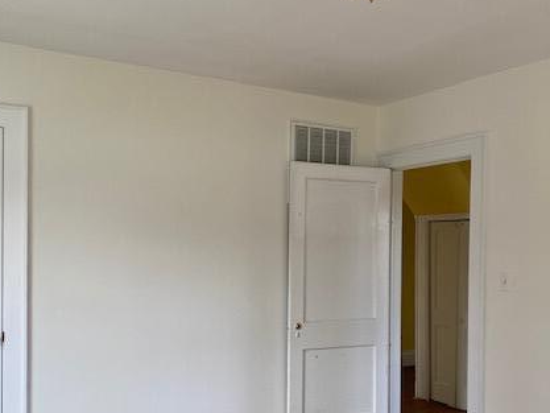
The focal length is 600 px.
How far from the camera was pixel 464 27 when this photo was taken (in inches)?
120

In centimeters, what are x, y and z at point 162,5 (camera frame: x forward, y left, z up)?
(290, 52, 94)

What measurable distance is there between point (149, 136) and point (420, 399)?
12.6 feet

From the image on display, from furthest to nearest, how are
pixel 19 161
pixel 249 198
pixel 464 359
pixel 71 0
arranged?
1. pixel 464 359
2. pixel 249 198
3. pixel 19 161
4. pixel 71 0

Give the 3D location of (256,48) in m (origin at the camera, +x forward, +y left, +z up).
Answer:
(3.46, 0.10, 0.89)

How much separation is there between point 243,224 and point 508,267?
5.77ft

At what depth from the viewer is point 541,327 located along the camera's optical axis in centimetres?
343

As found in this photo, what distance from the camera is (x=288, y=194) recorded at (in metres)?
4.33

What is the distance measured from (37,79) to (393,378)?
3277 millimetres

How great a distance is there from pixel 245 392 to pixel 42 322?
4.71 ft

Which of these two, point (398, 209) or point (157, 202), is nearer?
point (157, 202)

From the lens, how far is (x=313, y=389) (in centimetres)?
425

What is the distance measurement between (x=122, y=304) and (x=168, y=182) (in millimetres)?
820

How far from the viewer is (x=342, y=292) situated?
173 inches

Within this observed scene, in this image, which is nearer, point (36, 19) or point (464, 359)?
point (36, 19)

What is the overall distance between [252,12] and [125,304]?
1.90 meters

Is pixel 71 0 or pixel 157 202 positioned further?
pixel 157 202

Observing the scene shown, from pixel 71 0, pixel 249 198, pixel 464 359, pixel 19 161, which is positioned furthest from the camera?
pixel 464 359

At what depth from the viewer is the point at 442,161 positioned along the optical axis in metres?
4.23

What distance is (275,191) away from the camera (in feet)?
14.1

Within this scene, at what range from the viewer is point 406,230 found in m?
7.63

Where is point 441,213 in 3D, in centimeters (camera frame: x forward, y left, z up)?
(594, -166, -7)

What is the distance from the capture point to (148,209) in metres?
3.82
